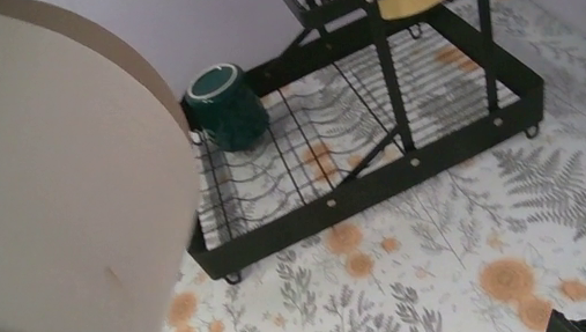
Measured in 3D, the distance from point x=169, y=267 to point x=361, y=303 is 38.9 centimeters.
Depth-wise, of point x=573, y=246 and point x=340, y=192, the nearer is point x=573, y=246.
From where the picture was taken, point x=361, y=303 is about 47.6 centimeters away.
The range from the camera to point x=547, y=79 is 59.4 centimeters.
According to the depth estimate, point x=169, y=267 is 11.4 centimeters from the camera.
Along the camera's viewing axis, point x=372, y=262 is 50.4 centimeters out.
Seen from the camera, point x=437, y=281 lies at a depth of 46.2 centimeters.
